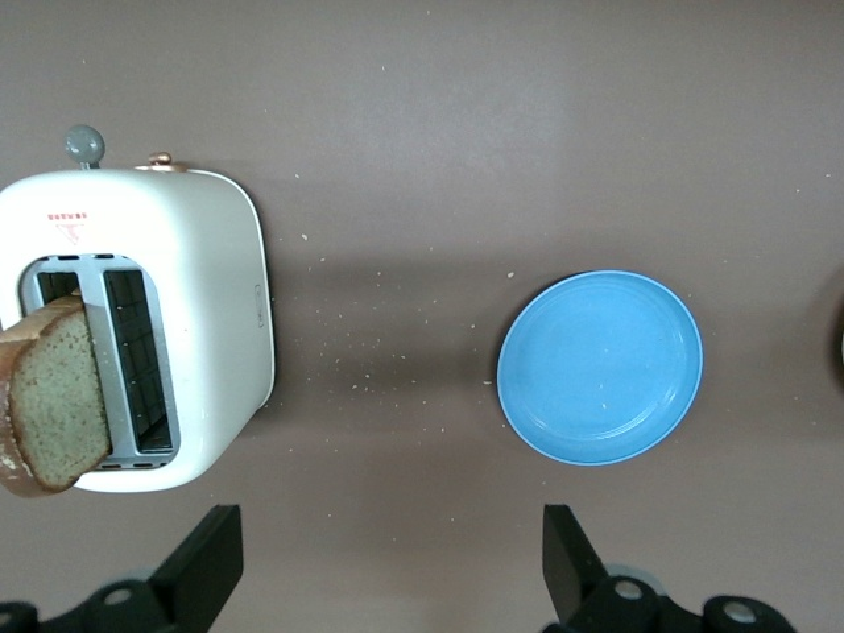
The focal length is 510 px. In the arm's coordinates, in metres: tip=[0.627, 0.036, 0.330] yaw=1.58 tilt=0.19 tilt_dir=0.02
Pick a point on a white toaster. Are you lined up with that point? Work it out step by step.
White toaster: at (198, 303)
Where the gripper would land: (414, 290)
Gap right in the image ≈ -0.138 m
Gap up in the image ≈ 0.028 m, ignoring height (the point only appears below the landing spot because of the viewpoint)
Image right, in the arm's axes = (cos(yaw), sin(yaw)) = (cos(1.58), sin(1.58)) = (-0.009, 1.000)
Image up, in the arm's axes = (-sin(yaw), cos(yaw)) = (-1.000, -0.009)
Move = gap right × image right + gap up × image up = -0.138 × (-0.009, 1.000) + 0.028 × (-1.000, -0.009) = (-0.027, -0.138) m
Target = tip + move = (0.627, 0.036) + (-0.027, -0.138) = (0.600, -0.102) m
Distance to move = √((-0.027)² + (-0.138)²) = 0.141 m
Lined up (within 0.02 m)? 0.141 ≥ 0.02, so no
